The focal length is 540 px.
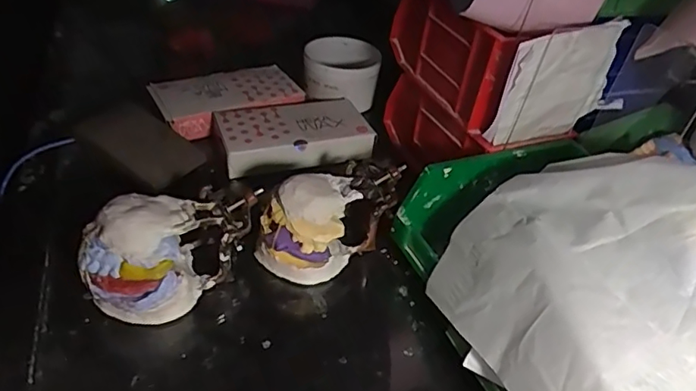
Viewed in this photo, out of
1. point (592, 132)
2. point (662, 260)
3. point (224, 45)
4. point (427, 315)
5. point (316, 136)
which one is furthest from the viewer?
point (224, 45)

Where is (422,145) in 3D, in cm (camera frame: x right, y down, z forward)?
(7.6, -5.0, 54.8)

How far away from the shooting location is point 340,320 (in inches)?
17.16

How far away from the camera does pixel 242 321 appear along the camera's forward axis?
43.9cm

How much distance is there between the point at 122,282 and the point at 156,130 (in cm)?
22.4

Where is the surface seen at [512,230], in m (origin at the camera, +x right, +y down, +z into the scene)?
(0.109, 0.023, 0.356)

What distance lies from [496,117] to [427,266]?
0.422 ft

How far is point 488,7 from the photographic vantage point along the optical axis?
1.256ft

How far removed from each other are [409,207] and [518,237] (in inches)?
4.07

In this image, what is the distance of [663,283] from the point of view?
0.297 meters

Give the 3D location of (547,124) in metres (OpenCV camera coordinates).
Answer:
(0.169, -0.060, 0.457)

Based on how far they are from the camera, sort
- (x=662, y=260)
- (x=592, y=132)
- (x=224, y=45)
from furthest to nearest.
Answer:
(x=224, y=45) → (x=592, y=132) → (x=662, y=260)

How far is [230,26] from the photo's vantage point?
0.751 metres

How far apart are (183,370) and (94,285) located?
0.282ft

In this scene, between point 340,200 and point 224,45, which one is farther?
point 224,45

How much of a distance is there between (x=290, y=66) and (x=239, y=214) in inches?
22.08

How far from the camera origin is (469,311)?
1.168 ft

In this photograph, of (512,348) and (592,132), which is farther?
(592,132)

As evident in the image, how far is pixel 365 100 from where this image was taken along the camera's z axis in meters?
0.638

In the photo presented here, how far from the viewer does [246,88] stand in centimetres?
59.1

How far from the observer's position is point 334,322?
43.3 centimetres

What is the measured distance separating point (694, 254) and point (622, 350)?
0.074 m

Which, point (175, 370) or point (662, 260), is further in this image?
point (175, 370)
